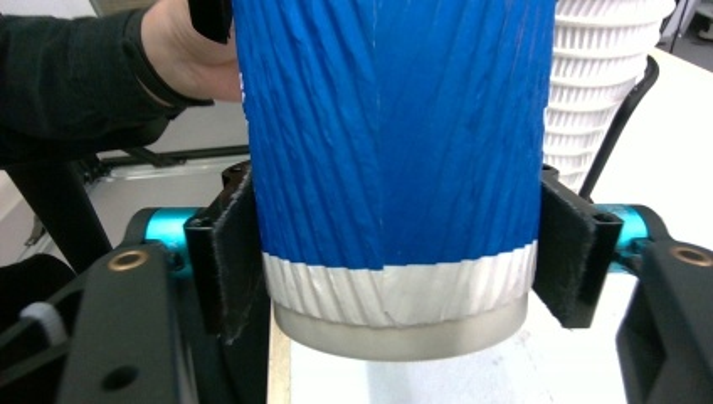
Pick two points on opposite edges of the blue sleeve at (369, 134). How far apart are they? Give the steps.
Physical size ≈ 5.9 cm
Edge pixels: (249, 134), (542, 134)
Size in pixels = 542 − 249 = 293 px
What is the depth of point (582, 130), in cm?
20.6
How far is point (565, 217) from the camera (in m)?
0.082
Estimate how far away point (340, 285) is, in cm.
7.3
